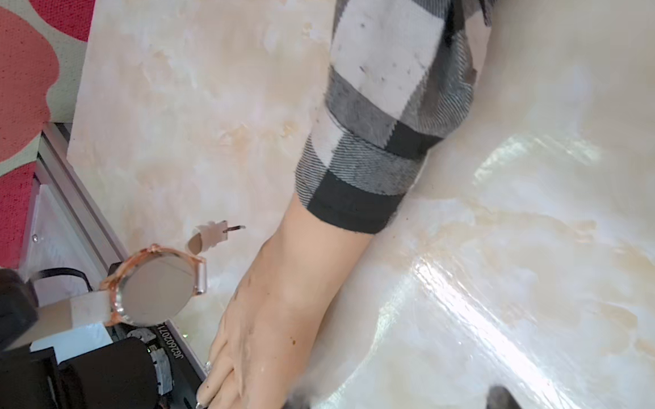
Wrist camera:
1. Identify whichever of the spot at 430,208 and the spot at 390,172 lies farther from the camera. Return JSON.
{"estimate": "spot at 430,208"}
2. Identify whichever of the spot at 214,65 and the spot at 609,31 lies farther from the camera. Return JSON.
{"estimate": "spot at 214,65"}
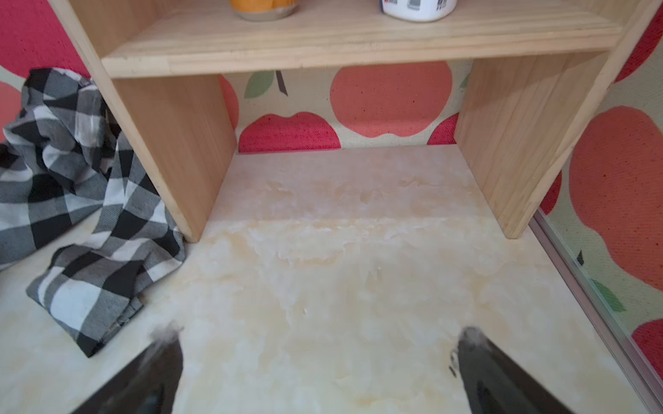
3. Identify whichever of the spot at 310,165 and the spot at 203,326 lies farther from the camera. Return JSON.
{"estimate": "spot at 310,165"}
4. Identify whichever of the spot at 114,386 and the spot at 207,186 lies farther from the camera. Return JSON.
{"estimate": "spot at 207,186"}
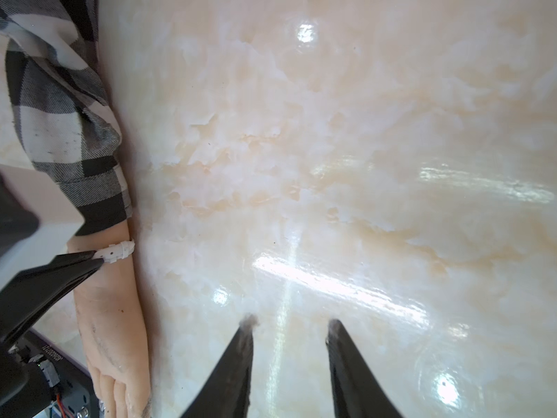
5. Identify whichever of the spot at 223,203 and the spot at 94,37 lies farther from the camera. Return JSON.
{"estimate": "spot at 94,37"}
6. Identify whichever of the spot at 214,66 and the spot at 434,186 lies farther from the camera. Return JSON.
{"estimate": "spot at 214,66"}
